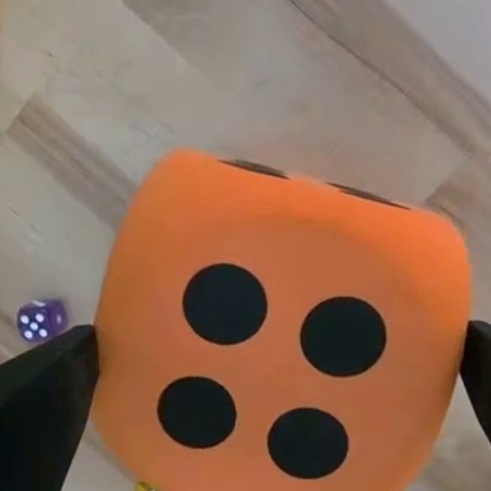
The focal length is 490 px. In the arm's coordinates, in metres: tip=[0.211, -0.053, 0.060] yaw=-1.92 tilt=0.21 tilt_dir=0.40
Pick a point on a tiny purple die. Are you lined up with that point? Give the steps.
Tiny purple die: at (41, 315)
Spot straight below the gripper: (288, 354)
Gap right in the picture ~ -0.094 m
Gap up in the picture ~ -0.013 m, ignoring height (the point only appears above the landing spot because of the viewpoint)
Picture right, in the arm's axes = (cos(yaw), sin(yaw)) = (cos(-1.92), sin(-1.92)) = (-0.342, -0.940)
Picture up, in the arm's axes = (-sin(yaw), cos(yaw)) = (0.940, -0.342)
Move = gap right * picture right + gap up * picture up = -0.094 * (-0.342, -0.940) + (-0.013) * (0.940, -0.342) = (0.020, 0.093) m
Goal = tip + move = (0.211, -0.053) + (0.020, 0.093) = (0.231, 0.040) m
Distance to move = sqrt(0.020**2 + 0.093**2) = 0.095 m
Lined up (within 0.02 m)? 0.095 >= 0.02, so no
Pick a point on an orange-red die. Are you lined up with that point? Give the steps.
Orange-red die: at (285, 300)
Spot straight below the gripper: (288, 354)
Gap right in the picture ~ -0.001 m
Gap up in the picture ~ 0.015 m
Picture right, in the arm's axes = (cos(yaw), sin(yaw)) = (cos(-1.92), sin(-1.92)) = (-0.342, -0.940)
Picture up, in the arm's axes = (-sin(yaw), cos(yaw)) = (0.940, -0.342)
Move = gap right * picture right + gap up * picture up = -0.001 * (-0.342, -0.940) + 0.015 * (0.940, -0.342) = (0.014, -0.004) m
Goal = tip + move = (0.211, -0.053) + (0.014, -0.004) = (0.225, -0.057) m
Distance to move = sqrt(0.014**2 + (-0.004)**2) = 0.015 m
Lined up (within 0.02 m)? 0.015 < 0.02, so yes
